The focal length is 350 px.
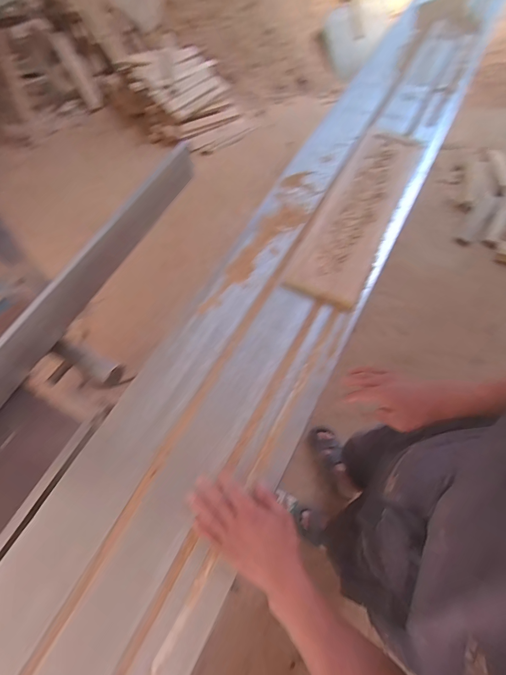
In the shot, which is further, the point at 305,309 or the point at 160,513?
the point at 305,309

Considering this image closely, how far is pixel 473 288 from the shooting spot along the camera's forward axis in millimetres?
1596

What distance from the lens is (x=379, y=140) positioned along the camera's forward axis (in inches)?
33.87

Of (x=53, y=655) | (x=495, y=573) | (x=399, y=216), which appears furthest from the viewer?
(x=399, y=216)

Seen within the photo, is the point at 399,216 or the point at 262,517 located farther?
the point at 399,216

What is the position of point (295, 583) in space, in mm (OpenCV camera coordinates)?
(54, 310, 442)

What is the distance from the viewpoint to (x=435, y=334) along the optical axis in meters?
1.57

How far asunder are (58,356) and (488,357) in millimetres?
1622

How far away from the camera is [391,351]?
1.60 meters

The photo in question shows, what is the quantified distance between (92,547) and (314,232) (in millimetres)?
692

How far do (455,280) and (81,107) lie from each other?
7.780 feet

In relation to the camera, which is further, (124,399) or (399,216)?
(399,216)

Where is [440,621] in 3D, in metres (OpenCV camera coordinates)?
(0.158, 0.239, 0.295)

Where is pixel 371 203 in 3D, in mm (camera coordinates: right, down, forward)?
(262, -295, 774)

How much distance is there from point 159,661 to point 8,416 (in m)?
0.45

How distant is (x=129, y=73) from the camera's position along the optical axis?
1.95 meters

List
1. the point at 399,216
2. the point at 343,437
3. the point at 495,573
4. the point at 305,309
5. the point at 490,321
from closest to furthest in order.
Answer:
the point at 495,573 → the point at 305,309 → the point at 399,216 → the point at 343,437 → the point at 490,321

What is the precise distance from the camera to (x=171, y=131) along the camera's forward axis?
6.326ft

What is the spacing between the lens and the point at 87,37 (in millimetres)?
2140

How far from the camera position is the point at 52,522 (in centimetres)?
50.3

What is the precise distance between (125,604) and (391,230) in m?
0.81

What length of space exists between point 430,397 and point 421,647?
28.3cm

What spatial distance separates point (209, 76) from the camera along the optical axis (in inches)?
75.09
